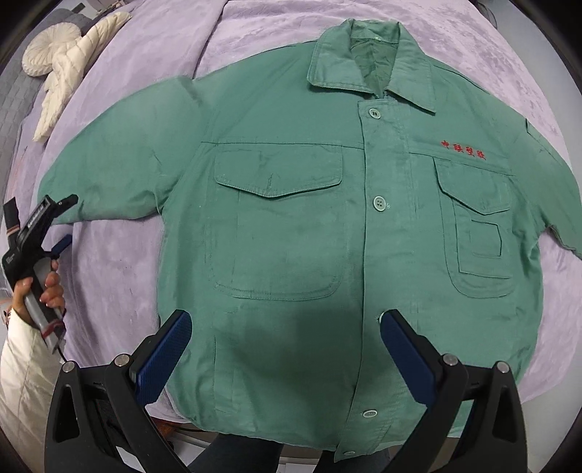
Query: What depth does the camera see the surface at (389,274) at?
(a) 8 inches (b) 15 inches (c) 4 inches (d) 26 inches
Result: (a) 8 inches
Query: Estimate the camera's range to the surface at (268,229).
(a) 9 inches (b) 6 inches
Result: (a) 9 inches
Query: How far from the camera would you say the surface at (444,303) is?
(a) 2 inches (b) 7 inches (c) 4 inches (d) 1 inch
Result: (b) 7 inches
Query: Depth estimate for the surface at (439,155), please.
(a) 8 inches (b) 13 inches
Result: (a) 8 inches
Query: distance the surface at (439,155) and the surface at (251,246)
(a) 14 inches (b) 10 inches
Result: (b) 10 inches
